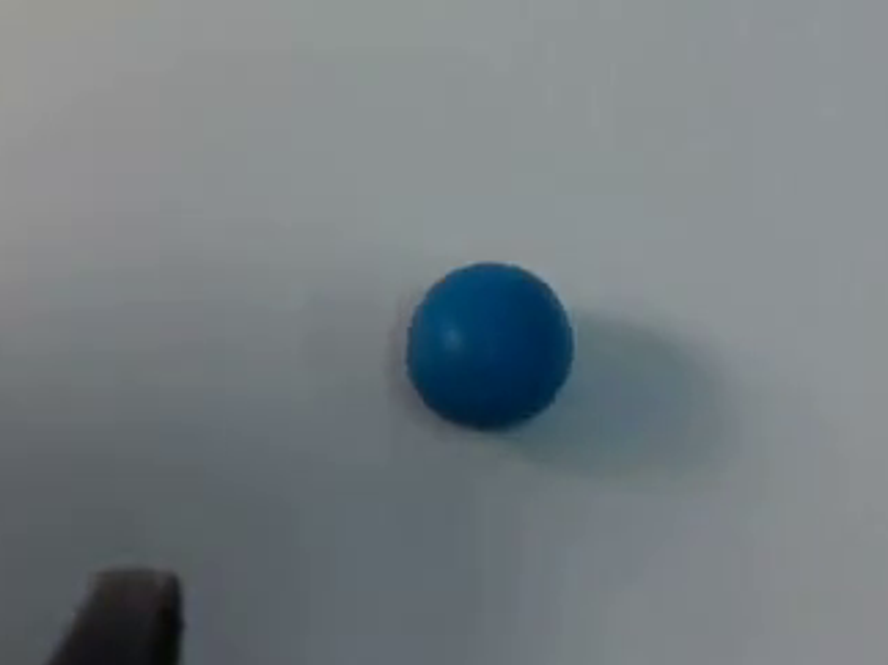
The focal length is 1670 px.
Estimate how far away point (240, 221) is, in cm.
47.9
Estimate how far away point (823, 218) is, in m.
0.480
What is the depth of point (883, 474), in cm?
45.0
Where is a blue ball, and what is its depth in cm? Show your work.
Pixel: (487, 339)
Endpoints: (408, 347), (573, 347)
Apparent size = 573 - 408 = 165 px
True size ~ 4.2 cm
Depth = focal length * true size / apparent size = 1670 * 4.2 / 165 = 42.5 cm
